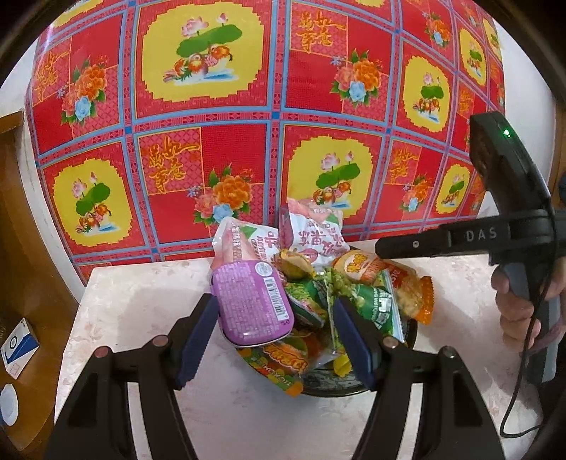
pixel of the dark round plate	(x=318, y=385)
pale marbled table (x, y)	(x=141, y=300)
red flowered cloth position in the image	(x=247, y=106)
